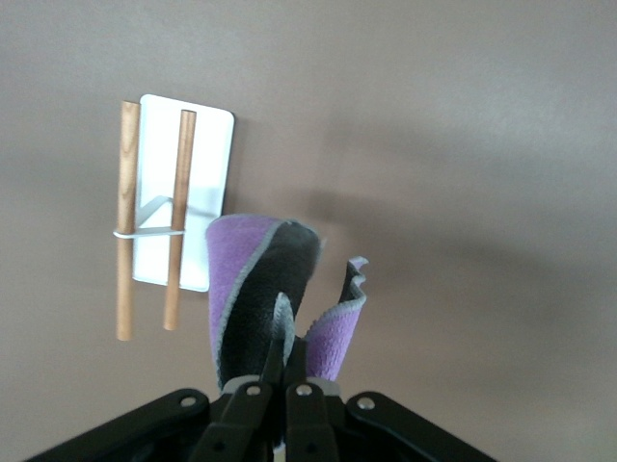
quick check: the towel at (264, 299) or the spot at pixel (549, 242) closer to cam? The towel at (264, 299)
